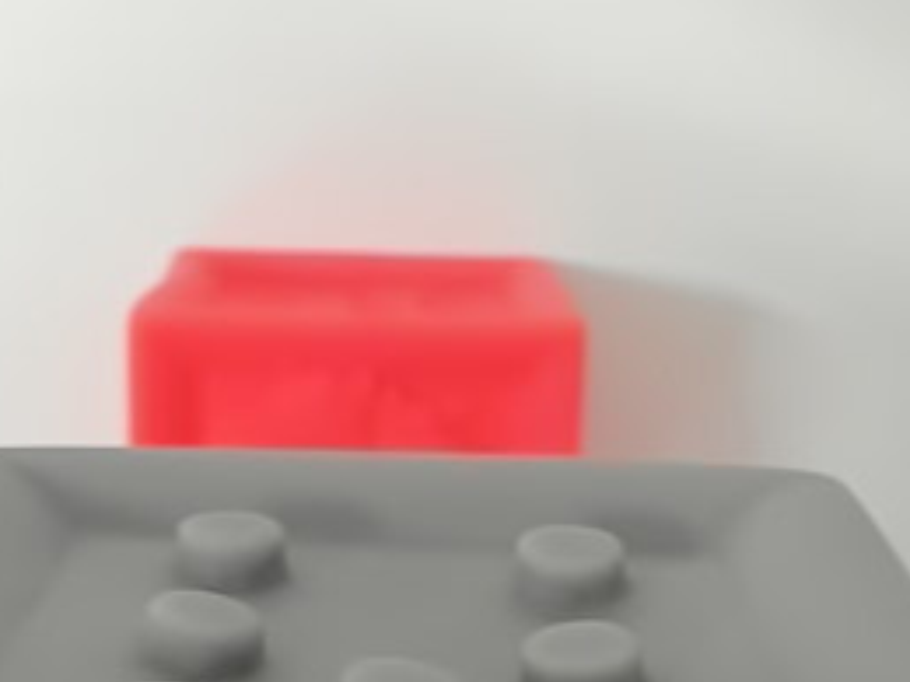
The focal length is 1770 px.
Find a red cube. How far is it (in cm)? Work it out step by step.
Pixel: (264, 347)
Endpoints: (130, 345), (581, 357)
Size in the image = sqrt((581 - 130)^2 + (357 - 345)^2) = 451 px
Actual size: about 5.3 cm
Distance = focal length * actual size / size in the image = 1770 * 5.3 / 451 = 20.8 cm
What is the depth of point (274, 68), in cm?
24.9
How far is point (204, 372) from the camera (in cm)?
21.0
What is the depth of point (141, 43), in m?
0.25
